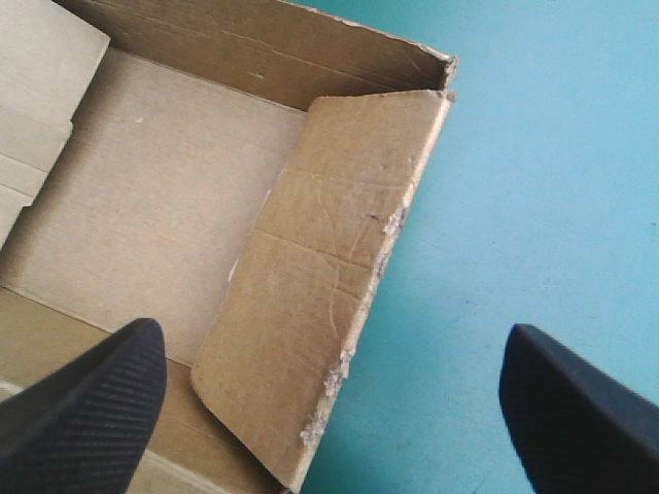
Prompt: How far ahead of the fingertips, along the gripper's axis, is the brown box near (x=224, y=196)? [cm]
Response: around 20.5 cm

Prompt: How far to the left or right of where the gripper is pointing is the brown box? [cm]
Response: left by 6.8 cm

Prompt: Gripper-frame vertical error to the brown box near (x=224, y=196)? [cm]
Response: down by 2.5 cm

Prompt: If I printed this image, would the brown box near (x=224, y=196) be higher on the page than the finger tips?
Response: yes

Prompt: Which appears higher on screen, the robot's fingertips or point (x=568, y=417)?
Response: the robot's fingertips

